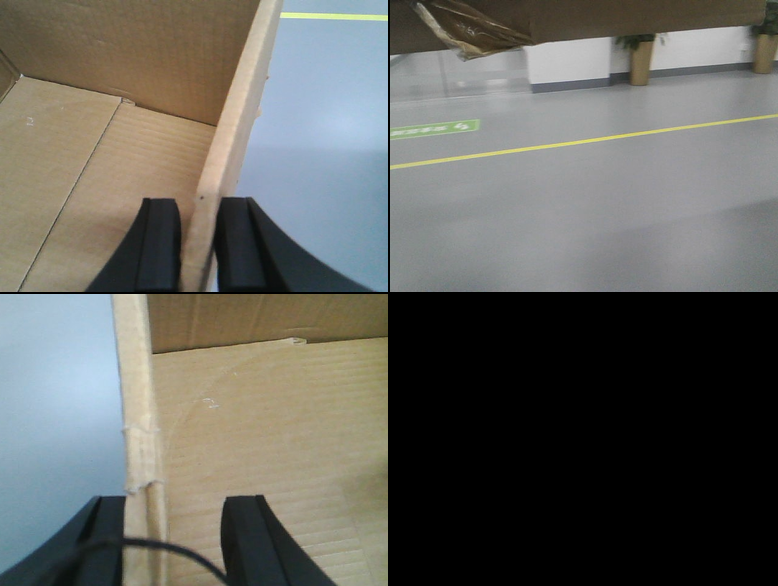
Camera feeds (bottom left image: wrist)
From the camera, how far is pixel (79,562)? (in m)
About 0.078 m from the camera.
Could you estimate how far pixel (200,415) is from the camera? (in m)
Maybe 0.302 m.
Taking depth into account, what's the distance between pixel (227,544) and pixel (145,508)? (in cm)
Roughly 2.8 cm.
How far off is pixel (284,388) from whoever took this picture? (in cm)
Approximately 31.4 cm.
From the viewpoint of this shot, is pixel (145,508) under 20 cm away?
yes
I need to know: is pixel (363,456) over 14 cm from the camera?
yes
